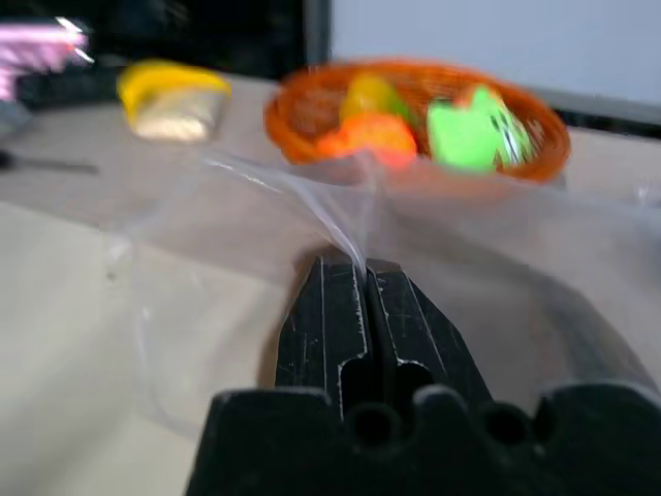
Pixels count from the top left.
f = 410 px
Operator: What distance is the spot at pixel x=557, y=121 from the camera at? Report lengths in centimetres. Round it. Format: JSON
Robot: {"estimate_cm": 36}
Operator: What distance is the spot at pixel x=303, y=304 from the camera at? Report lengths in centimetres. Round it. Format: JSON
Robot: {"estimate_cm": 7}
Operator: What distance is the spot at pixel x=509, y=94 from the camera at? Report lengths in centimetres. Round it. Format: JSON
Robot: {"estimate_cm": 40}
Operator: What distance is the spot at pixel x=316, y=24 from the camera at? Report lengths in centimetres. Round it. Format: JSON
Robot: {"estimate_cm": 72}
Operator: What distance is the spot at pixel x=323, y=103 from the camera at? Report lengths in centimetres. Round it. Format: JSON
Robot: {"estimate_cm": 43}
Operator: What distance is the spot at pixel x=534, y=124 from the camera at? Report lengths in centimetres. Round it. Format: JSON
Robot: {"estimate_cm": 37}
